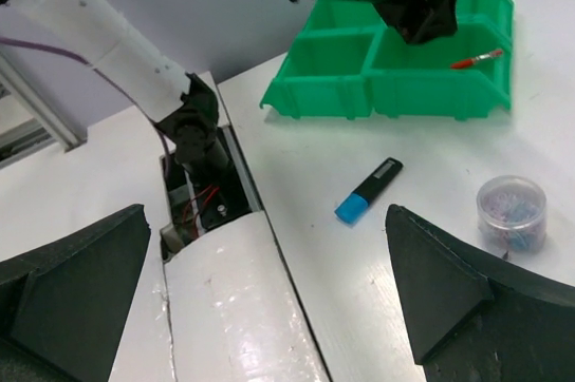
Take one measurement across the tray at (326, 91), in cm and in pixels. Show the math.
True size ~ 32.2 cm
Edge pixels: (291, 46), (513, 48)
Size in the image = sqrt((513 - 291)**2 + (48 - 46)**2) = 222 px
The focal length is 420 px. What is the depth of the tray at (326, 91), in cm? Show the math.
Depth = focal length * true size / size in the image = 420 * 32.2 / 222 = 60.9 cm
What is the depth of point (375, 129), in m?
0.580
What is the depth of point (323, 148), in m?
0.586
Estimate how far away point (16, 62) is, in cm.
69.8
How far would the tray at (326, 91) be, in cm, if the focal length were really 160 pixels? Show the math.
Depth = focal length * true size / size in the image = 160 * 32.2 / 222 = 23.2 cm
